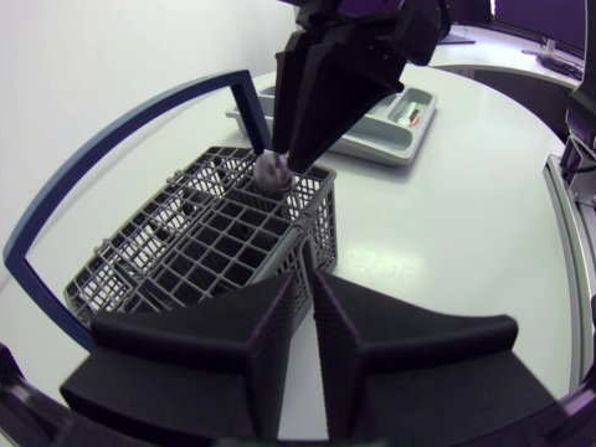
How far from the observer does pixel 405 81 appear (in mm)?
655

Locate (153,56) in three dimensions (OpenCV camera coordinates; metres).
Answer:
(-0.391, -0.436, 0.581)

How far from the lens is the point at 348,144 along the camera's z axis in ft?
1.328

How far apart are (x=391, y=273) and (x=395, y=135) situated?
255 mm

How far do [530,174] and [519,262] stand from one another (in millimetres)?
204

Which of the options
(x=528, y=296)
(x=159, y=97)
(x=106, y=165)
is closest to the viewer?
(x=159, y=97)

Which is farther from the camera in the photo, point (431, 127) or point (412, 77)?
point (412, 77)

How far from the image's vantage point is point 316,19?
0.449 ft

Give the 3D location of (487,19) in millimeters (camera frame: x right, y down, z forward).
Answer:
(1035, -1088, 960)

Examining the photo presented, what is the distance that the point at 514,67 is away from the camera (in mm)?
763

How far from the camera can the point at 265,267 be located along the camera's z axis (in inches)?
6.85

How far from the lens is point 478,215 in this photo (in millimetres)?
316

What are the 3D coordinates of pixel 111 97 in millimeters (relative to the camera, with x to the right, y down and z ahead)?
(-455, -293, 519)

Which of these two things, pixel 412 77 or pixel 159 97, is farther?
pixel 412 77

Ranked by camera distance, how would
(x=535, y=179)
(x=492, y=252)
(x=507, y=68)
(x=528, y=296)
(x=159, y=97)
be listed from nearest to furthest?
(x=159, y=97) < (x=528, y=296) < (x=492, y=252) < (x=535, y=179) < (x=507, y=68)

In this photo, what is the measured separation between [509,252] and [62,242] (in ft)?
2.366

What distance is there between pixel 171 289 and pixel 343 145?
0.335 m

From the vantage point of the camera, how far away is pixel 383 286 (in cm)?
27.8

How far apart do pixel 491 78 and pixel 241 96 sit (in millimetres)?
2268

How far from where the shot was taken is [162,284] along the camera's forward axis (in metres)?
0.172

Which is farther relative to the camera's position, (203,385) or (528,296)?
(528,296)

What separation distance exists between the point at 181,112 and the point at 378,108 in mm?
561

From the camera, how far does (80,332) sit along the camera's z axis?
0.430 ft
